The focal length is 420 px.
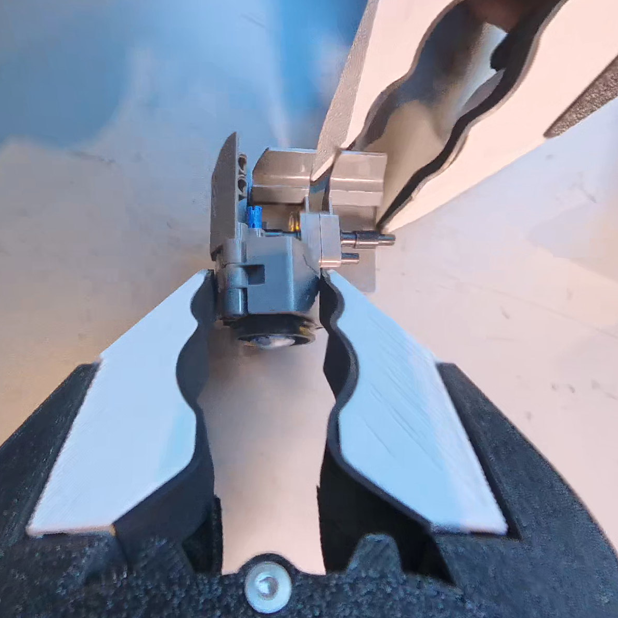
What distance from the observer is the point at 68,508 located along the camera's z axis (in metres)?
0.06

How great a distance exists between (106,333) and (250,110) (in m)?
0.11

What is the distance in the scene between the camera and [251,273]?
13.1cm

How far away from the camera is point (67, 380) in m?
0.08

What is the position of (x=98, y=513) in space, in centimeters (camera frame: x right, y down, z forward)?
(-3.2, 3.1, 6.0)

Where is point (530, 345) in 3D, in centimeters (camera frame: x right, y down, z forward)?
(10.1, 1.7, 20.7)

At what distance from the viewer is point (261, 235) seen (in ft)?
0.46

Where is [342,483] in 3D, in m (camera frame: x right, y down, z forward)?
(0.005, 0.030, 0.072)

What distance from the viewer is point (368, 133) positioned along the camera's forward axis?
19.6cm

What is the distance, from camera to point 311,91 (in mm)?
191

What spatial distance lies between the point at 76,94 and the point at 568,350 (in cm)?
24.6

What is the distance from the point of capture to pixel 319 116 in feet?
0.63

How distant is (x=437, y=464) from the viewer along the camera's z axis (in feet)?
0.24

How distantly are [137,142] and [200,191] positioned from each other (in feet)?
0.10

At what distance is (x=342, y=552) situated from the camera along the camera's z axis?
0.546 ft

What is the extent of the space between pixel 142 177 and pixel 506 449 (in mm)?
155
